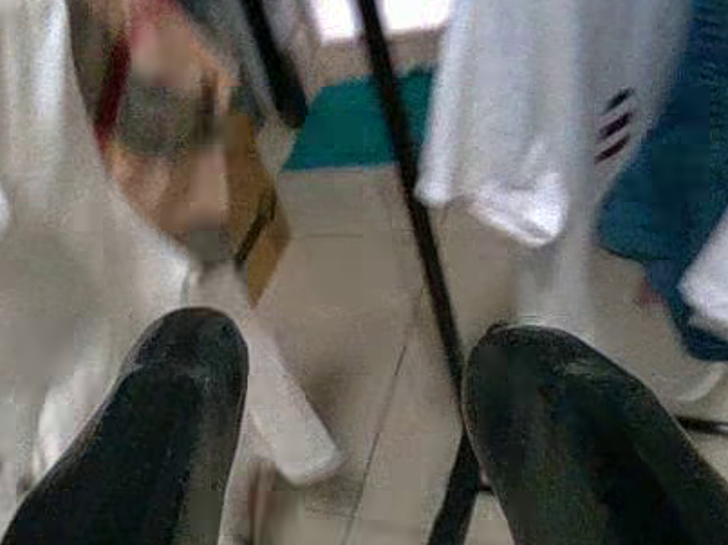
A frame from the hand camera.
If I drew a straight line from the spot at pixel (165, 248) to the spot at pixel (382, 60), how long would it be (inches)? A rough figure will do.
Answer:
Looks like 13 in.
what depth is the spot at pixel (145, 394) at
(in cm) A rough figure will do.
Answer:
Its depth is about 7 cm.
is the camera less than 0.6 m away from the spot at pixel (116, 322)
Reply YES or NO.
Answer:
YES
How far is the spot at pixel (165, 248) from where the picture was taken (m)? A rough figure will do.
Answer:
It's about 0.42 m away.
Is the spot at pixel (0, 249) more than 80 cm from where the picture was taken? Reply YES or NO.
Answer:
NO
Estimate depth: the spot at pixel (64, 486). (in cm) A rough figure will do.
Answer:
It's roughly 6 cm from the lens.
